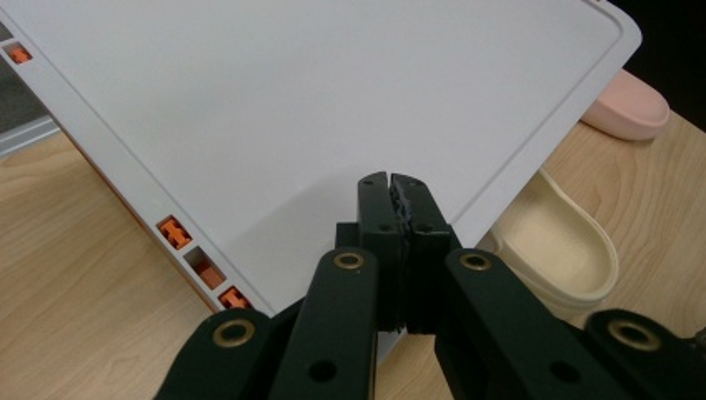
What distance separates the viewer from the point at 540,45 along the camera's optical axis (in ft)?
0.624

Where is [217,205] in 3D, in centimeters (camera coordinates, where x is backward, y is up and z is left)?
(-12.5, -0.2, 4.7)

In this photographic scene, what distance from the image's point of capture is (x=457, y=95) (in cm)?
16.4

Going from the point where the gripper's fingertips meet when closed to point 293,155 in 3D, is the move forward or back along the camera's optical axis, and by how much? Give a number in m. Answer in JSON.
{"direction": "forward", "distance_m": 0.028}

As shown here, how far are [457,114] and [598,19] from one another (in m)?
0.133

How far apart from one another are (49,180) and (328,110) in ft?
0.845

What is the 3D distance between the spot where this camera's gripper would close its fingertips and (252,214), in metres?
0.042

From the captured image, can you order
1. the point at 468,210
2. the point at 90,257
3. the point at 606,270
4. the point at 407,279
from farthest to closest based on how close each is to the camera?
the point at 606,270
the point at 90,257
the point at 468,210
the point at 407,279

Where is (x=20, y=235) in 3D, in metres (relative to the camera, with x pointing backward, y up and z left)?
(-0.254, -0.025, 0.235)

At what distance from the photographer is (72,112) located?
115 millimetres

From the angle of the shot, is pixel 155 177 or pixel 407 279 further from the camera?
pixel 155 177

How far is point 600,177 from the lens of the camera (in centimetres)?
37.3

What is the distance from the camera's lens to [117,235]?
0.265m

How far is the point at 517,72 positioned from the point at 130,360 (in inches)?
11.08

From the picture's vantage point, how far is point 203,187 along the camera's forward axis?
12.8 centimetres

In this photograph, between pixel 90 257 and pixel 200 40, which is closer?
pixel 200 40

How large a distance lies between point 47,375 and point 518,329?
280 mm

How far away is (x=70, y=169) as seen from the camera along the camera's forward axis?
284 mm

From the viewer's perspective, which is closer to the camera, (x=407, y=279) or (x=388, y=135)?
(x=407, y=279)

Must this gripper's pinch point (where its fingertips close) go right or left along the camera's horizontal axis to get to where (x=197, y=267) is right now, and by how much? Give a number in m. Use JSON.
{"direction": "left", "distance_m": 0.060}

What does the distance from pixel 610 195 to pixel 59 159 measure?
1.644 ft

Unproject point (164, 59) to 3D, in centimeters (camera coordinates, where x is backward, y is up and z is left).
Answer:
(-15.1, 5.9, 7.9)

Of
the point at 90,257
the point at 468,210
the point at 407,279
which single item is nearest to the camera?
the point at 407,279

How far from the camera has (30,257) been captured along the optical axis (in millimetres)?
248

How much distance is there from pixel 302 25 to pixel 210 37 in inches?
1.67

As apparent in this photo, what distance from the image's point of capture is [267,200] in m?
0.120

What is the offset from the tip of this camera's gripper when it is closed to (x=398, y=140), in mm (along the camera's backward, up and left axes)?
(-37, 26, -9)
